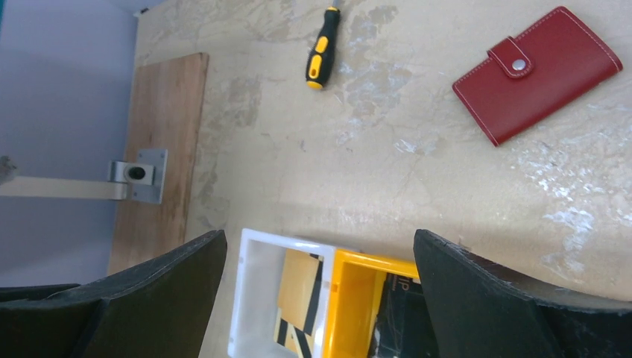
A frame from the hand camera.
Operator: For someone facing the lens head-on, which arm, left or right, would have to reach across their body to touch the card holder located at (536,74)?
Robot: right
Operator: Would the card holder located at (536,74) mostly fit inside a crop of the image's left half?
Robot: no
